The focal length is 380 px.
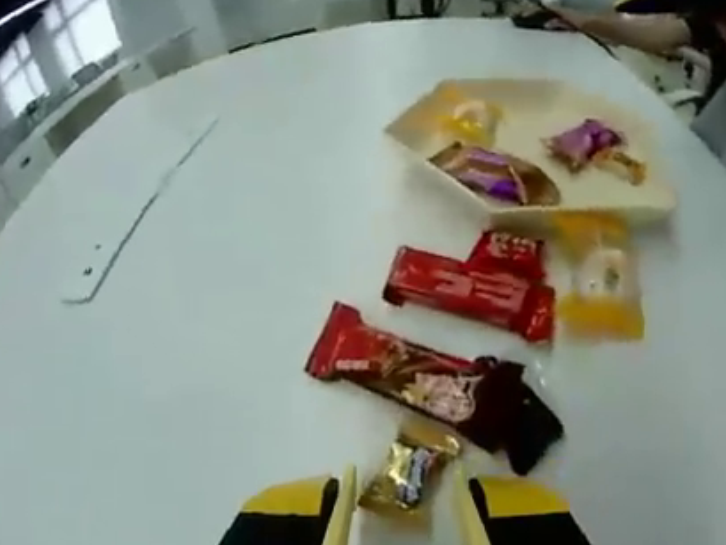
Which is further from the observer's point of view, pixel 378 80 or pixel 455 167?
pixel 378 80

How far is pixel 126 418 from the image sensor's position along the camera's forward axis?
180 mm

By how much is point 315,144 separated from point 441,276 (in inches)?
8.10

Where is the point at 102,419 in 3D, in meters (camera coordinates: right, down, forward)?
(-0.170, 0.085, 0.183)

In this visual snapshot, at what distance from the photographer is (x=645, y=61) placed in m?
2.39

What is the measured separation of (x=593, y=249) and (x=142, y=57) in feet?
10.83

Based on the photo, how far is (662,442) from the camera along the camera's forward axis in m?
0.12

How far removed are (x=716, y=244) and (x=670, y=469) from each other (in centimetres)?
17.7

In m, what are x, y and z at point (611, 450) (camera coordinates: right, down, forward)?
(0.107, 0.074, 0.122)

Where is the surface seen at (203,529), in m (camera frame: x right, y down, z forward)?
(-0.079, 0.116, 0.133)

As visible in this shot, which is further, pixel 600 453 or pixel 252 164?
pixel 252 164

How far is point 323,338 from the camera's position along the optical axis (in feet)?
0.58

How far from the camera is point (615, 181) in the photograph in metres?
0.23

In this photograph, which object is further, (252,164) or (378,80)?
(378,80)

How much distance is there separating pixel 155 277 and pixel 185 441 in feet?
0.46

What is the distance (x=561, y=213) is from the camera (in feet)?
0.57

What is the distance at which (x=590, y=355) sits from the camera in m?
0.15

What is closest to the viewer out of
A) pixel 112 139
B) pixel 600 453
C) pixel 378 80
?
pixel 600 453

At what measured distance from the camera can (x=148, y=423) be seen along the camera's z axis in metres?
0.18

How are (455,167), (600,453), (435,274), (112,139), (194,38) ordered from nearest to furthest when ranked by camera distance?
(600,453) → (435,274) → (455,167) → (112,139) → (194,38)

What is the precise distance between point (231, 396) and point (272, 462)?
44 mm

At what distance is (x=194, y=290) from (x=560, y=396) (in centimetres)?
22.6

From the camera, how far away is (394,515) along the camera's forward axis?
0.13 metres
